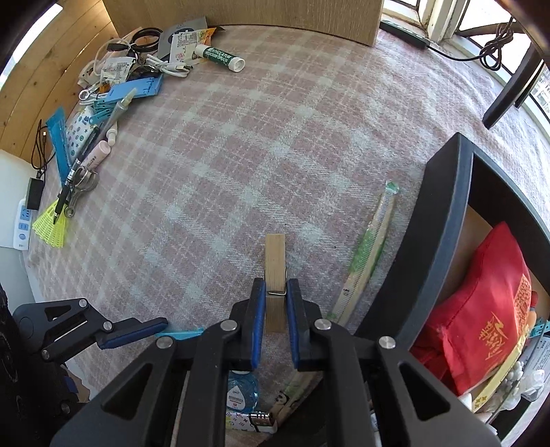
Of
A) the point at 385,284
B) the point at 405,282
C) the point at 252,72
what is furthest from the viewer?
the point at 252,72

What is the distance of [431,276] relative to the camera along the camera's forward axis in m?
0.074

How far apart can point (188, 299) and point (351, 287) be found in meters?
0.113

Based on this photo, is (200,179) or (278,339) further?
(200,179)

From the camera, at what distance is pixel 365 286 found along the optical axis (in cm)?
12.0

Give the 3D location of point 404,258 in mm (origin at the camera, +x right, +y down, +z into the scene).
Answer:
(75, 17, 108)

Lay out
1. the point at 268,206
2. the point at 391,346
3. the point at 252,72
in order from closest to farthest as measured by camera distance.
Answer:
the point at 391,346
the point at 268,206
the point at 252,72

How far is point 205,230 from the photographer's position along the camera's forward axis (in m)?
0.145

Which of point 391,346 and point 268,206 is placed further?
point 268,206

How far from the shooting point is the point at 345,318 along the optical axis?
0.388 feet

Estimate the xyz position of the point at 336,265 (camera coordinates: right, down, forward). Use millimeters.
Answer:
(37, 23, 127)

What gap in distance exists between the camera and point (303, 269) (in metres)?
0.130

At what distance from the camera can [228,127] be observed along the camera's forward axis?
15.4 cm

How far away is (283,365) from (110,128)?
0.977 ft

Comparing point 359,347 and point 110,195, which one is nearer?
point 359,347

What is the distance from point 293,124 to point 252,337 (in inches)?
5.52

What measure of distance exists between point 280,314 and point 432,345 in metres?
0.093

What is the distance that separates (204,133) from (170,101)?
76 mm

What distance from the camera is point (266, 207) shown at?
0.139 meters

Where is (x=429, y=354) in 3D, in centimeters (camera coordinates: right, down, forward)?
(8.5, 7.0, 7.9)

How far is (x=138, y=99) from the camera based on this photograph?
18.6cm

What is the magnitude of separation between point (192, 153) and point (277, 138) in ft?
0.232

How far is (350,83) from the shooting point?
14.2cm
